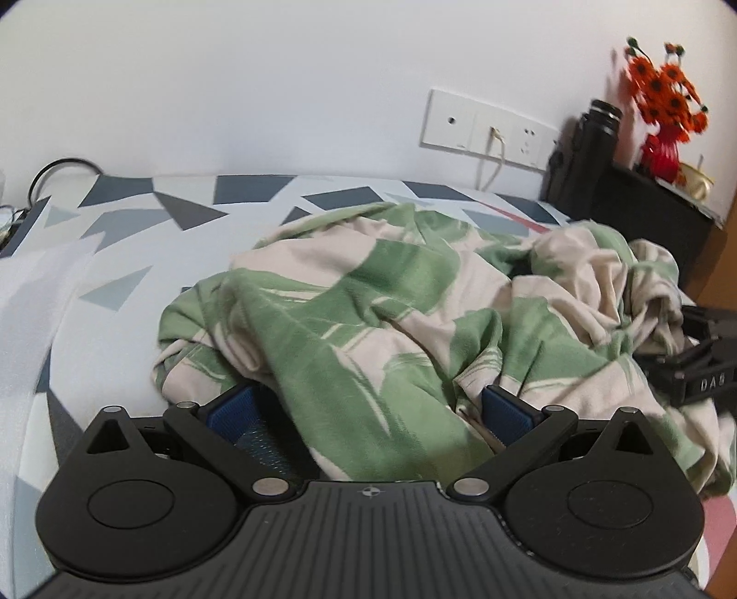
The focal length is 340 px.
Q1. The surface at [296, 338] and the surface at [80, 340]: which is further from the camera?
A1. the surface at [80, 340]

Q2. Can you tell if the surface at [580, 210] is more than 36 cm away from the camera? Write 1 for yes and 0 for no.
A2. 1

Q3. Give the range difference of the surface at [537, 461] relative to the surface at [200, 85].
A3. -26.3 cm

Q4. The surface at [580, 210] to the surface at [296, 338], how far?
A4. 63.6 cm

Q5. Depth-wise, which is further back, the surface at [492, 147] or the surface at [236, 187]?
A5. the surface at [492, 147]

